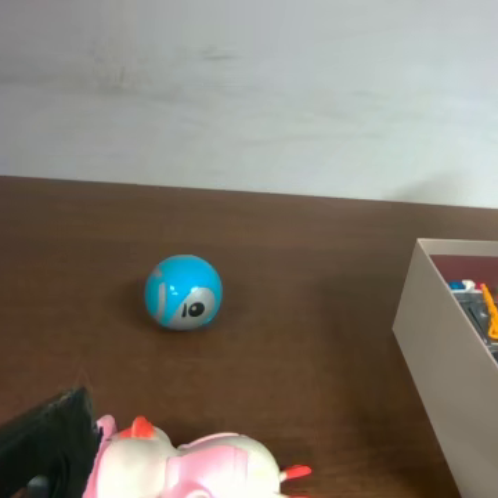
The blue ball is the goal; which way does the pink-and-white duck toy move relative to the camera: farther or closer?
farther

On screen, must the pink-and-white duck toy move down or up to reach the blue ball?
up

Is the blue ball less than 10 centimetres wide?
yes

